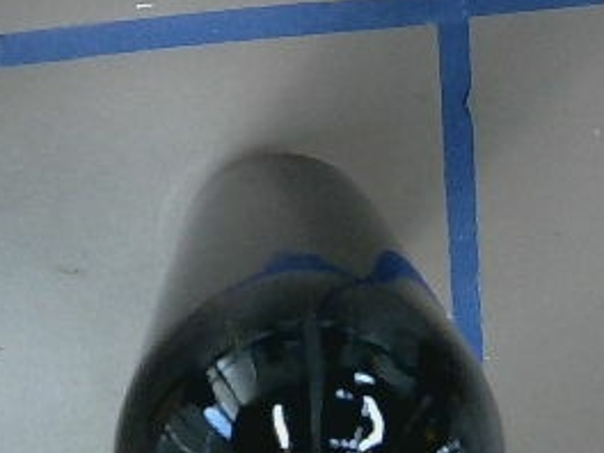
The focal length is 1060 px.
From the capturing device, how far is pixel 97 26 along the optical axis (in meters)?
0.327

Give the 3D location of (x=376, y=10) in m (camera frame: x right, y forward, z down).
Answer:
(0.023, 0.332, -0.068)

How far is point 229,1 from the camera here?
12.93 inches

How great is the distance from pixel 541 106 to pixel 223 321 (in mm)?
189

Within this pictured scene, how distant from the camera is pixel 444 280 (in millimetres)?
351

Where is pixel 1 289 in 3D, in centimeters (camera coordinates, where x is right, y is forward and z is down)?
(-9.8, 34.2, 2.1)

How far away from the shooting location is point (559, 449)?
366mm

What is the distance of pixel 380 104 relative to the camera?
0.338 meters

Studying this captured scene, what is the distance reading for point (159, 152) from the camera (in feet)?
1.104

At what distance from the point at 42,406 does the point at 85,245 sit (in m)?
0.057

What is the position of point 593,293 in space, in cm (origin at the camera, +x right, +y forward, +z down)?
(9.7, 35.6, 2.2)

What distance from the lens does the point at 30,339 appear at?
1.136 ft

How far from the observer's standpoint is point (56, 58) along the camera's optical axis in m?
0.328

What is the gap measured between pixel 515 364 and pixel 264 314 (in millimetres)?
195

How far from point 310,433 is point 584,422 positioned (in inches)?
8.61

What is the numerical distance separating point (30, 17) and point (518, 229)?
0.170 m

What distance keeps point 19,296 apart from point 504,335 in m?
0.161

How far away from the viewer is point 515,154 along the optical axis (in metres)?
0.344
